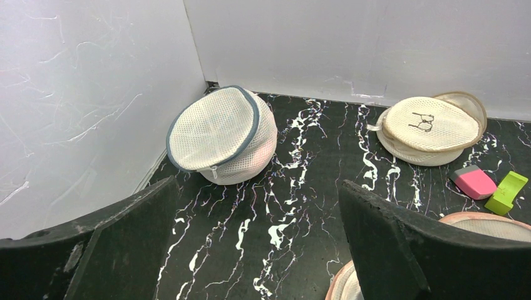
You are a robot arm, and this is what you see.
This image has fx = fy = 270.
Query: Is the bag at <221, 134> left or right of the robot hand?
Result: left
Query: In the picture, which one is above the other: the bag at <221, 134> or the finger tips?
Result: the bag at <221, 134>
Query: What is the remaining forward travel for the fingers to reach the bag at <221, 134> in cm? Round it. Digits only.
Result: 22
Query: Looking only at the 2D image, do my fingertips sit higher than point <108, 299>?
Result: yes
